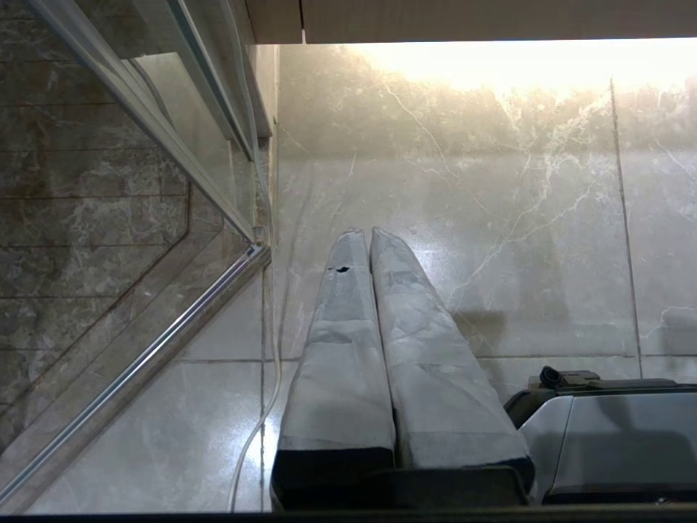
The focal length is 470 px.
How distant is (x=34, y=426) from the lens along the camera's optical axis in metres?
0.658

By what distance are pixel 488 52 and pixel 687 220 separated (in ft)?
1.356

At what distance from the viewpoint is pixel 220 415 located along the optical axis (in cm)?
69.2

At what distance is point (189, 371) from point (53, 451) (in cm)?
21.5

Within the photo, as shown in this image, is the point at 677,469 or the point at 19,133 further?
the point at 19,133

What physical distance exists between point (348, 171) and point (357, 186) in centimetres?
2.8

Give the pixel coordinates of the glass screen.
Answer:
[78,218]

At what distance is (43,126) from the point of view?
735 mm

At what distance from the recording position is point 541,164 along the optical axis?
78.1 cm

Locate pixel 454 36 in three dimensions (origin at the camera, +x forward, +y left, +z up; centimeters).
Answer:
(58.0, -12.6, 27.0)

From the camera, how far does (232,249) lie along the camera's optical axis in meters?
0.713

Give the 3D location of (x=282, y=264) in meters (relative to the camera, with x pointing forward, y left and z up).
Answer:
(0.738, 0.106, -0.006)

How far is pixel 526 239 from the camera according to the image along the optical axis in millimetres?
760

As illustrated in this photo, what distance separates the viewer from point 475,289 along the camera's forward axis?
2.441 ft

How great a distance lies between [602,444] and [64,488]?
0.710 m

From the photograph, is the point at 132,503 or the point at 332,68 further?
the point at 332,68

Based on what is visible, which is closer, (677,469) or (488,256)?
(677,469)

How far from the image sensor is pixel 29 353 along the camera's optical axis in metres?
0.674
